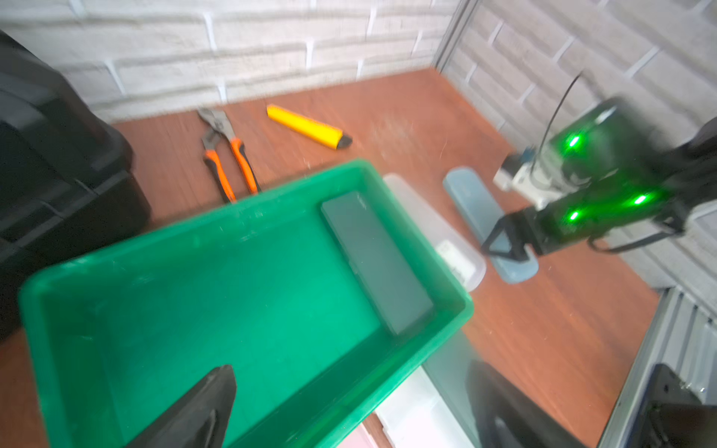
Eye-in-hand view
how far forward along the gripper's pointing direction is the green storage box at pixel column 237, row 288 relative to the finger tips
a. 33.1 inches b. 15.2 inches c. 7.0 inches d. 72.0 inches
c. 7.0 inches
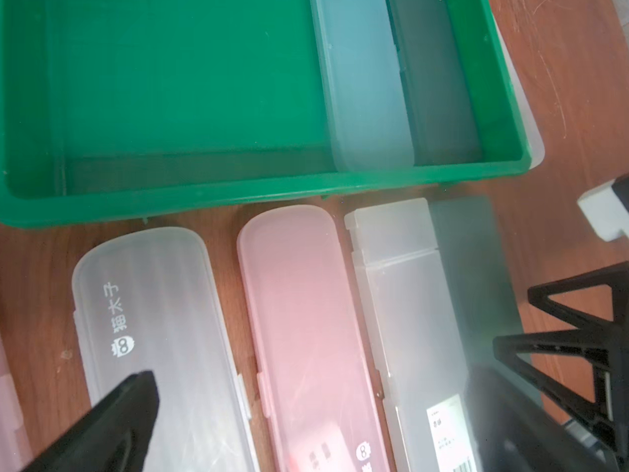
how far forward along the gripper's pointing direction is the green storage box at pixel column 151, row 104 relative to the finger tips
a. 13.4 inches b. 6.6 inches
b. 6.6 inches
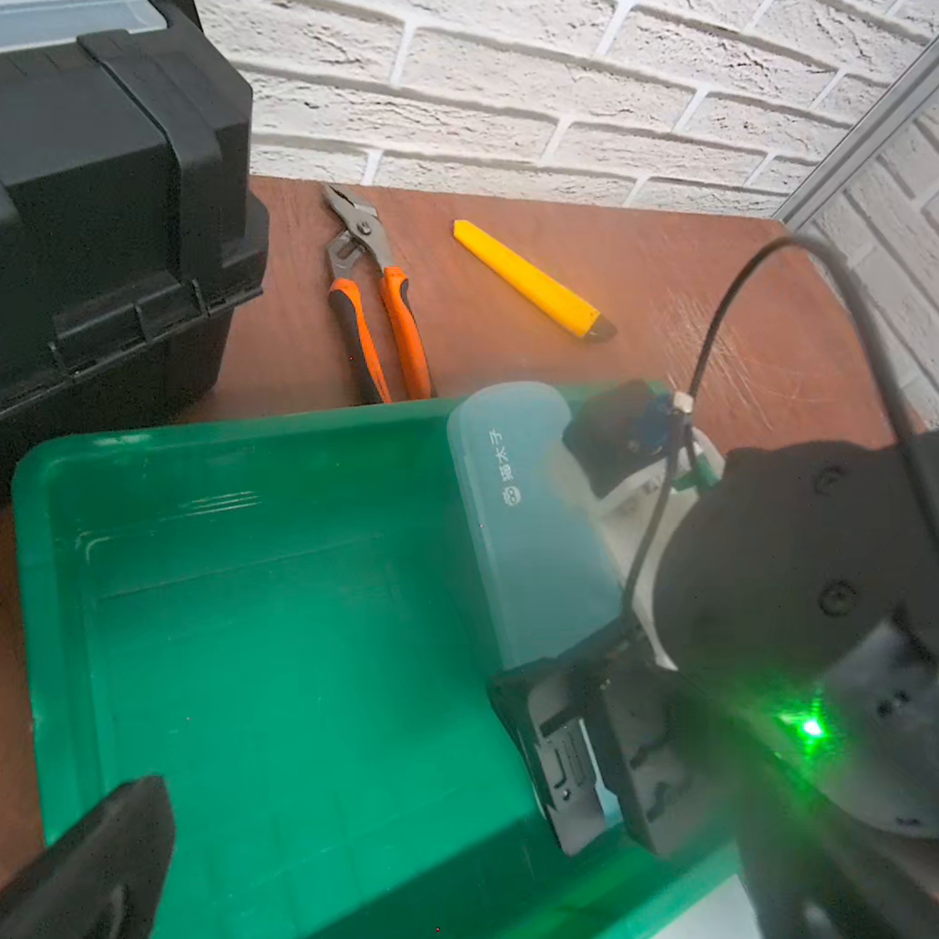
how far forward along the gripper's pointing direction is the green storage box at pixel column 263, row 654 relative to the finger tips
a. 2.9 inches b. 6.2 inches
b. 6.2 inches
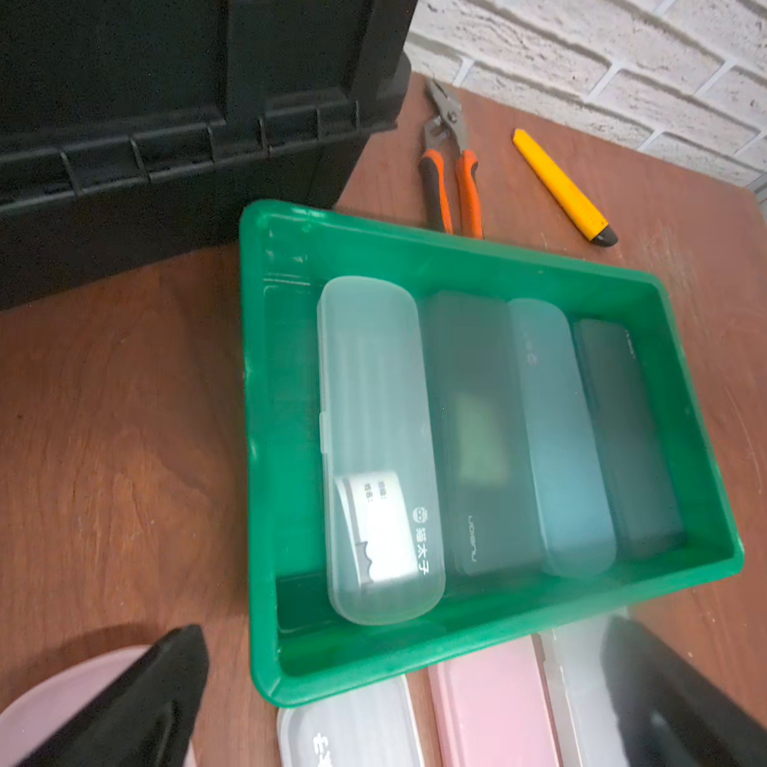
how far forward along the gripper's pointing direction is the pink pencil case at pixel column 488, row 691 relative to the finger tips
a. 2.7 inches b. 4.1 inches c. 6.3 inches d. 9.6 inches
b. 4.1 inches
